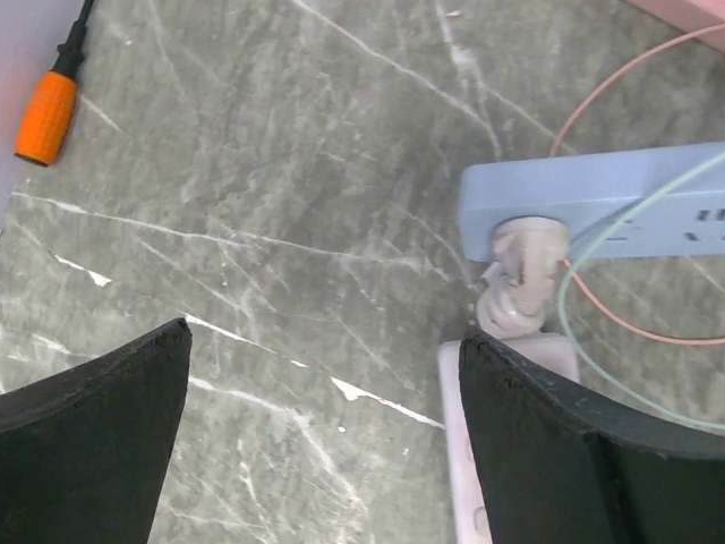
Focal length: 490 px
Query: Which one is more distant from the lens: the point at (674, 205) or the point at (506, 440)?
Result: the point at (674, 205)
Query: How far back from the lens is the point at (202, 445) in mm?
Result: about 331 millimetres
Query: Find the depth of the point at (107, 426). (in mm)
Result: about 93 millimetres
